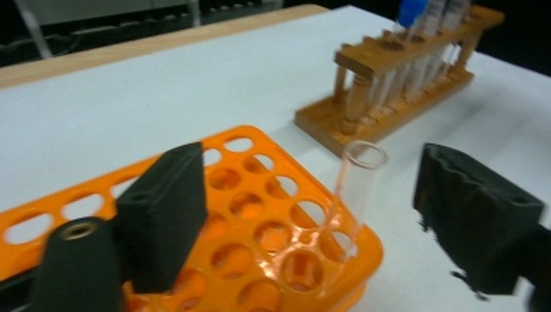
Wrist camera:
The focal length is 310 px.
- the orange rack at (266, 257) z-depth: 14 centimeters.
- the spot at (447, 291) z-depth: 18 centimeters.
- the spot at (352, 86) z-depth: 24 centimeters.
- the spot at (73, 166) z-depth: 24 centimeters.
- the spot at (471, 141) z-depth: 29 centimeters.
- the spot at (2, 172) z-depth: 23 centimeters.
